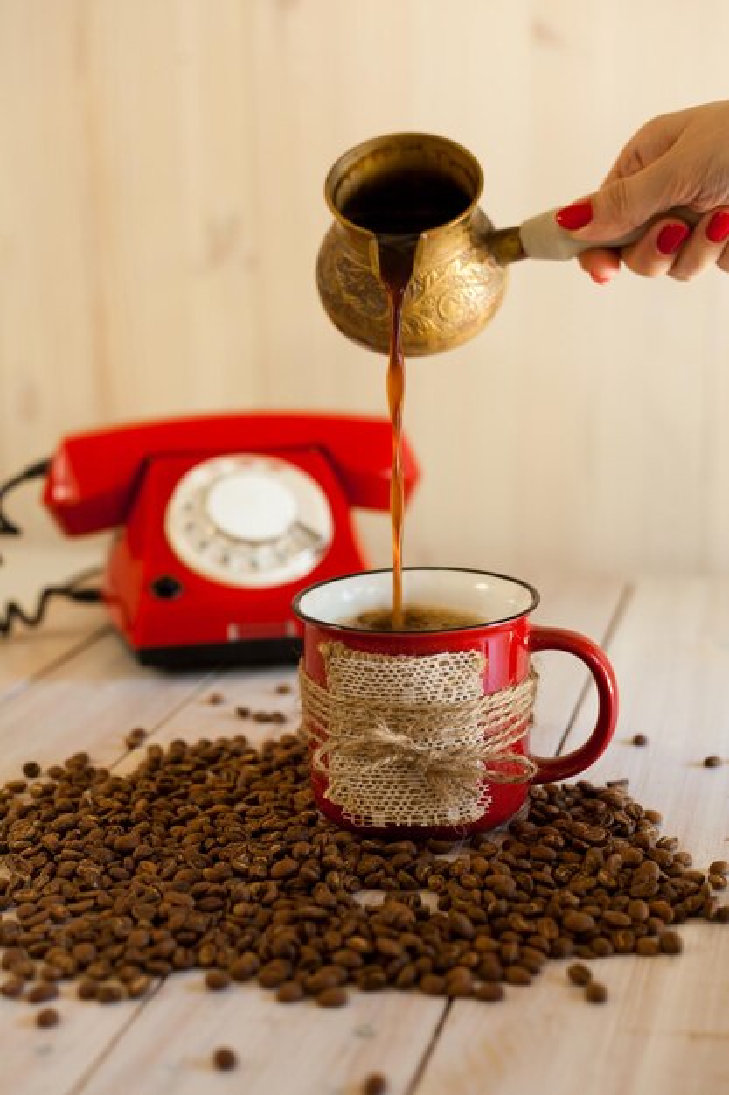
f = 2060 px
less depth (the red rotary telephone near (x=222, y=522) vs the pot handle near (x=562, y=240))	the pot handle
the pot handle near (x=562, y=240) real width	0.9 inches
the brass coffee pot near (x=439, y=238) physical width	3.9 inches
